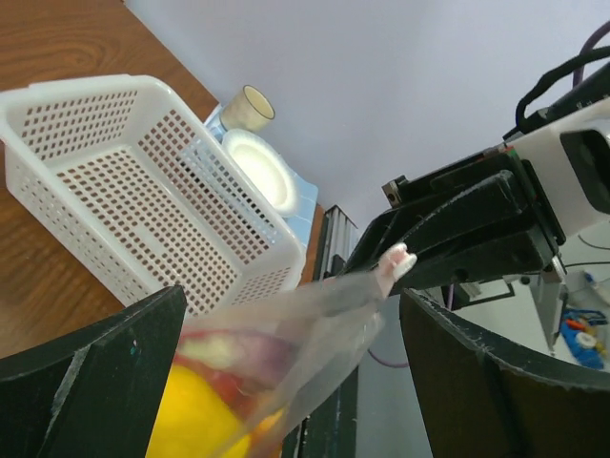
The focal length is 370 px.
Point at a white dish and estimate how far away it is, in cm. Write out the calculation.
Pixel: (263, 166)
Opposite edges: (232, 129), (298, 207)
Apparent span = √((298 − 232)² + (207 − 129)²) = 102 px
Real span ≈ 20.9 cm
Depth = focal length × real span ÷ apparent span = 370 × 20.9 ÷ 102 = 75.8 cm
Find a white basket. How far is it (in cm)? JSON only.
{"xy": [115, 166], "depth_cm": 51.3}
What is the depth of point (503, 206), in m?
0.18
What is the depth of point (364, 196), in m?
1.00
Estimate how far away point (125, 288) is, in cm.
38.8
